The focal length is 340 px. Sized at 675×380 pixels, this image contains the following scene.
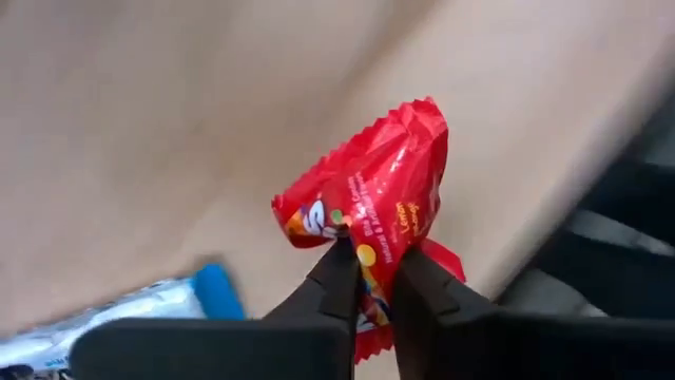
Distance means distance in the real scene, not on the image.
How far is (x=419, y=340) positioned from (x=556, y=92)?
134 mm

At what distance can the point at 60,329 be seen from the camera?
119mm

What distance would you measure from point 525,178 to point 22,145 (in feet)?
0.636

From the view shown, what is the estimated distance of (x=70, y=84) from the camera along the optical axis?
10.4cm

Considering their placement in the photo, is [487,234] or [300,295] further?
[487,234]

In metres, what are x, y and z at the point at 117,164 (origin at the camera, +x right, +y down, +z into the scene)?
(-0.075, -0.010, 0.114)

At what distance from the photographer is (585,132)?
160 millimetres

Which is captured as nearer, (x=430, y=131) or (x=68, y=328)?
(x=430, y=131)

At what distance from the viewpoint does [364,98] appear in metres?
0.128

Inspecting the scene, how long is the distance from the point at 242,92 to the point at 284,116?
1.6 cm

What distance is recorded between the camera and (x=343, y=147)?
9.6cm

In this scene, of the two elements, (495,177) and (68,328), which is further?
(495,177)

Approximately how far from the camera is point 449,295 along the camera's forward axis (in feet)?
0.220

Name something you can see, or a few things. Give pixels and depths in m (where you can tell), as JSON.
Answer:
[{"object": "blue-and-white bar", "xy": [126, 310]}, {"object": "red candy packet", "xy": [368, 201], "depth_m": 0.084}]

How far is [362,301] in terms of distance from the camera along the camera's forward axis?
0.283ft

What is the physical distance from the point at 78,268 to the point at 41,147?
0.143 ft

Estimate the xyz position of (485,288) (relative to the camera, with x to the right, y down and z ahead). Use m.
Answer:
(0.075, 0.049, 0.175)

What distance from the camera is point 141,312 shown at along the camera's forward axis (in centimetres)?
12.1
